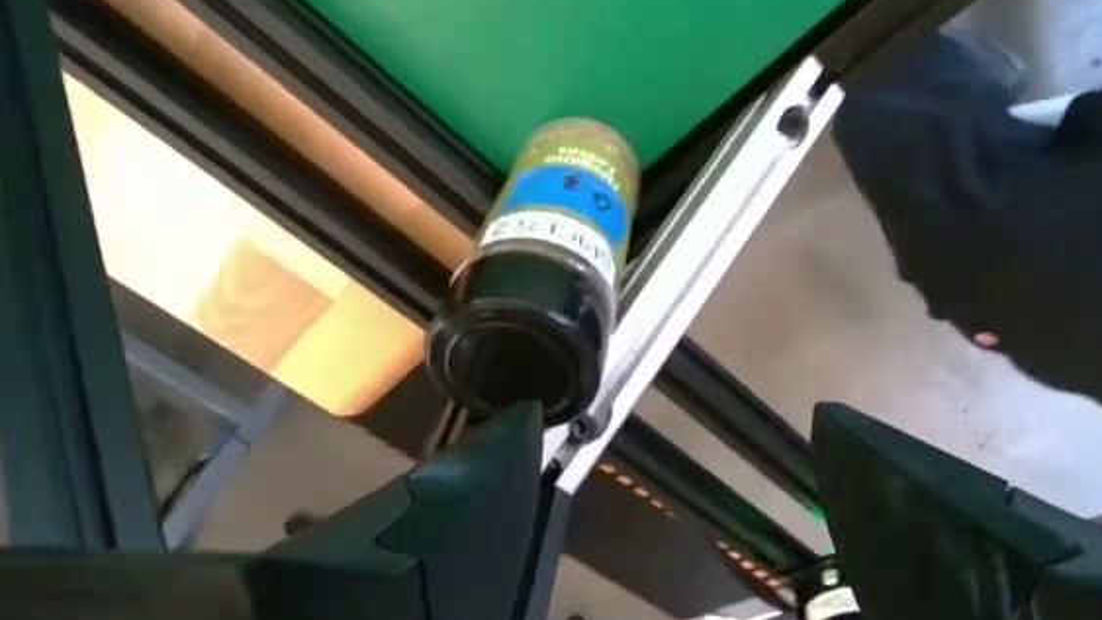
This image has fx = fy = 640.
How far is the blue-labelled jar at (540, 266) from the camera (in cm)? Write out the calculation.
Real size ≈ 3.8 cm
Opposite edges: (474, 251), (617, 285)
Size in pixels = √((617 − 474)² + (285 − 251)²) = 147 px
Depth = focal length × real size / size in pixels = 640 × 3.8 / 147 = 16.5 cm
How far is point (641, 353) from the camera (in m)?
0.190
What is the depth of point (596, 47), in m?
0.206
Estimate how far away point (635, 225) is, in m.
0.239
